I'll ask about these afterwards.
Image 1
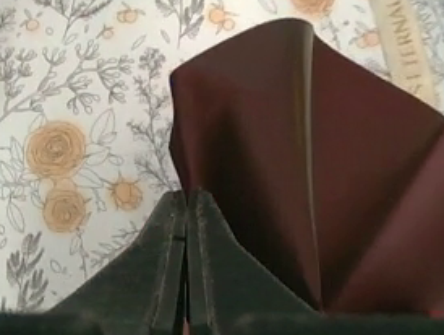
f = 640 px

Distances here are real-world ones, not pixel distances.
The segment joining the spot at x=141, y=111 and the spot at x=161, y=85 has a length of 22 mm.
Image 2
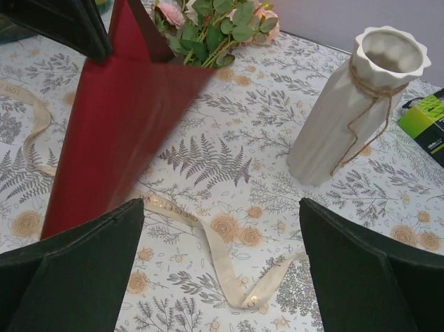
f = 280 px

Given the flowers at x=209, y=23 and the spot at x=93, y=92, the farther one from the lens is the flowers at x=209, y=23.
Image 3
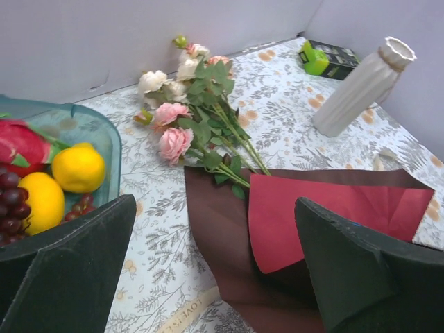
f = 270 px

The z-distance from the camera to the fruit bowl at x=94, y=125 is 422 mm.
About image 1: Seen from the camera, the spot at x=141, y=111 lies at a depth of 413 mm.
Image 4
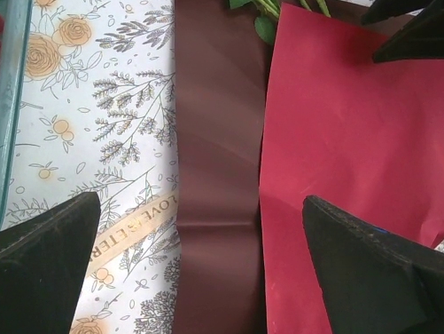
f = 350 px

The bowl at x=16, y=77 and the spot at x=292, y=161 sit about 259 mm from each other.
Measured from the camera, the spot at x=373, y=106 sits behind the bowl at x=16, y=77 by 191 mm.
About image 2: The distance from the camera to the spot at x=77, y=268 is 83 mm.
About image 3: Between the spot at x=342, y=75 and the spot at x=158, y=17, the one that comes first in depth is the spot at x=158, y=17.
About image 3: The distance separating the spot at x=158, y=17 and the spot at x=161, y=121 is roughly 200 mm.
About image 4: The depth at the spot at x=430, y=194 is 405 mm.
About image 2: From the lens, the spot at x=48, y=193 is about 426 mm away.
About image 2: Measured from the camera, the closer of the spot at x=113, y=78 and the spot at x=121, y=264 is the spot at x=121, y=264.
